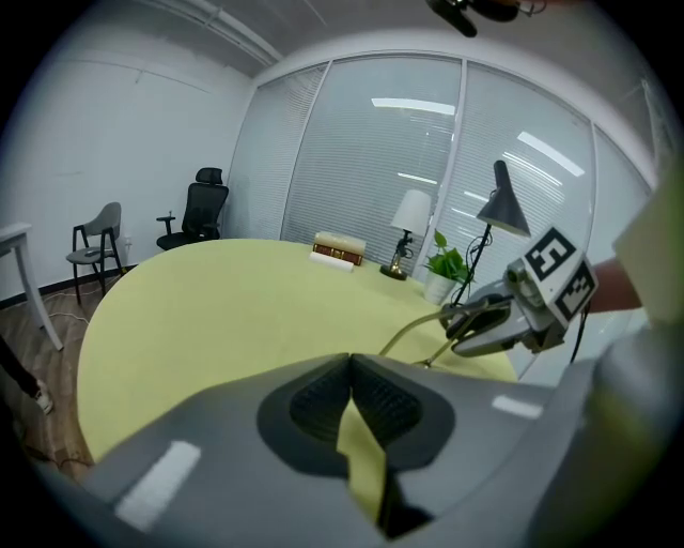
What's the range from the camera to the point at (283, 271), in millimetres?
about 432 millimetres
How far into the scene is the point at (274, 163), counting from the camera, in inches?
about 47.5 inches
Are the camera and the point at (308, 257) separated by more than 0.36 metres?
yes
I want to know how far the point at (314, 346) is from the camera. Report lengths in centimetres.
about 21.2 centimetres
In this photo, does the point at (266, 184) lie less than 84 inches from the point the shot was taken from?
yes
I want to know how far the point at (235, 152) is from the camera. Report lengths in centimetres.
about 143.2 centimetres
